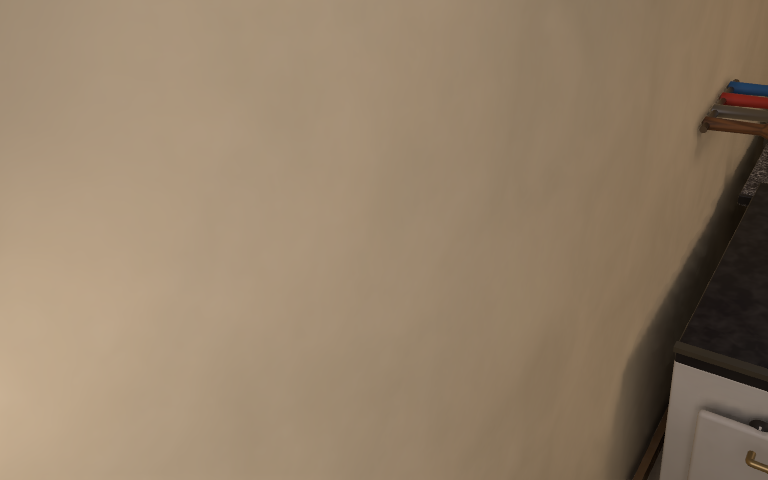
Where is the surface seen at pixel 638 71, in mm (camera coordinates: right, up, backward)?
(591, 391, -1536)

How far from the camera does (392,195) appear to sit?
2.819 feet

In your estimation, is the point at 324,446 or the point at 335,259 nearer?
the point at 335,259

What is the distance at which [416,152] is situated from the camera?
2.888 ft

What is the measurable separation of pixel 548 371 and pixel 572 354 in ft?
0.486

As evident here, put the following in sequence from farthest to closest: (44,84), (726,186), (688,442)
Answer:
1. (726,186)
2. (688,442)
3. (44,84)

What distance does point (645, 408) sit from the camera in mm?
2568

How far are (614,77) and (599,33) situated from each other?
156mm

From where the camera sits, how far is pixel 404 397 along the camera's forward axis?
101.2cm

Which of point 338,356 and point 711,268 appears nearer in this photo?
point 338,356

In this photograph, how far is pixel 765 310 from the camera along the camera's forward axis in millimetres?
2095

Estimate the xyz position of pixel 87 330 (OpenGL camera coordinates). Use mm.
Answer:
(-247, -75, -552)

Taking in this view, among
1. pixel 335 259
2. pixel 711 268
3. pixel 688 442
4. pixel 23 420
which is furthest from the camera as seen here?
pixel 711 268

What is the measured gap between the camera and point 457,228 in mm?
1020

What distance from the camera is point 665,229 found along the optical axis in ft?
6.977

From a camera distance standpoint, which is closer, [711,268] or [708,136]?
[708,136]

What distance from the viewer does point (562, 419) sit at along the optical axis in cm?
171.0

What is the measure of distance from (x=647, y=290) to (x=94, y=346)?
1.911m

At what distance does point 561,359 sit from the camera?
1.585 metres

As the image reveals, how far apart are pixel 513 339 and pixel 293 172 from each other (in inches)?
29.63

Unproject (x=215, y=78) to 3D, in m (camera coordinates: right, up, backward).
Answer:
(-0.151, 0.145, -0.595)

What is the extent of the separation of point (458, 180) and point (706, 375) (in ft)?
4.732

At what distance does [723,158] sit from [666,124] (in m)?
0.977
